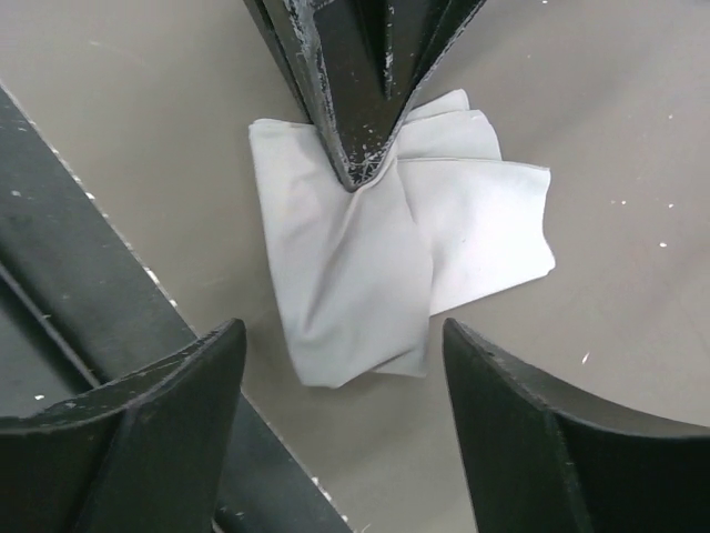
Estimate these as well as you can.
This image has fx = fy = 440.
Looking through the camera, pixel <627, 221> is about 21 cm away.
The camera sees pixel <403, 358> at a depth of 16 cm.
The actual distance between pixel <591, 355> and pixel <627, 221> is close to 7 cm.
